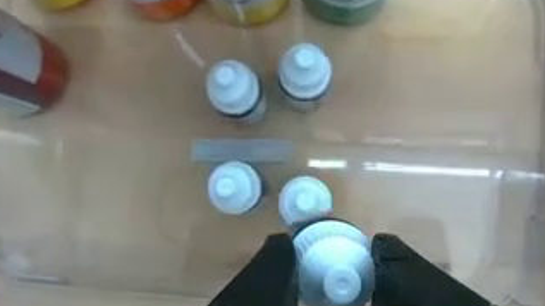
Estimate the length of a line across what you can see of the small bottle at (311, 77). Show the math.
Actual size ≈ 1.7 cm
Edge pixels: (279, 77), (330, 77)
Size in pixels = 330 - 279 = 51 px
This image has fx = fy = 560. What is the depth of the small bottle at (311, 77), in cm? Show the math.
Depth = focal length * actual size / size in pixels = 560 * 1.7 / 51 = 18.7 cm
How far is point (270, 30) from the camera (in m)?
0.230
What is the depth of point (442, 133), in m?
0.225
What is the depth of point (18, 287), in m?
0.227
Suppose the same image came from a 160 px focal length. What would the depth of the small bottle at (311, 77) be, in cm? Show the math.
Depth = focal length * actual size / size in pixels = 160 * 1.7 / 51 = 5.3 cm
